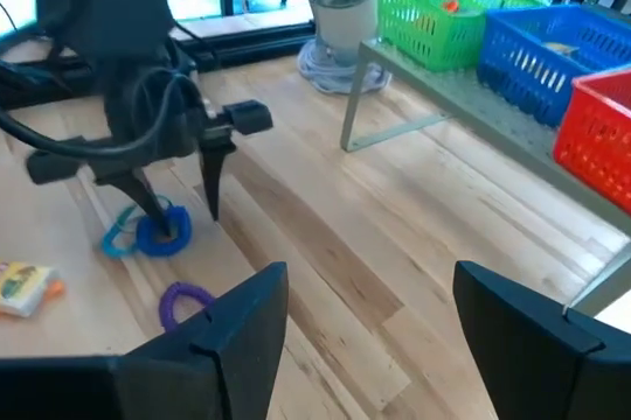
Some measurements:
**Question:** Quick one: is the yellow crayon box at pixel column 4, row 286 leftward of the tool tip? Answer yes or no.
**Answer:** Yes

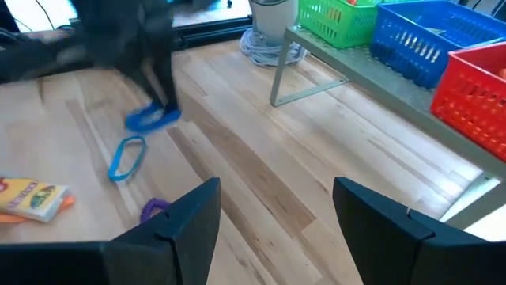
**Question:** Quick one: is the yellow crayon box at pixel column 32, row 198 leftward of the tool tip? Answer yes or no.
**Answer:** Yes

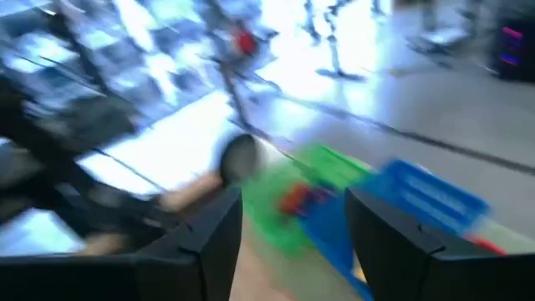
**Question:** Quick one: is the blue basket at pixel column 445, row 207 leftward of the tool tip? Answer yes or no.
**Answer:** No

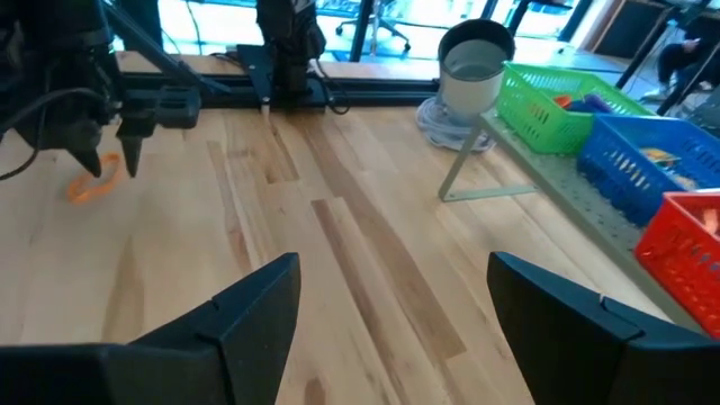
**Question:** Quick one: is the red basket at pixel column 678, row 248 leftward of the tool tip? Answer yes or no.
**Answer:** No

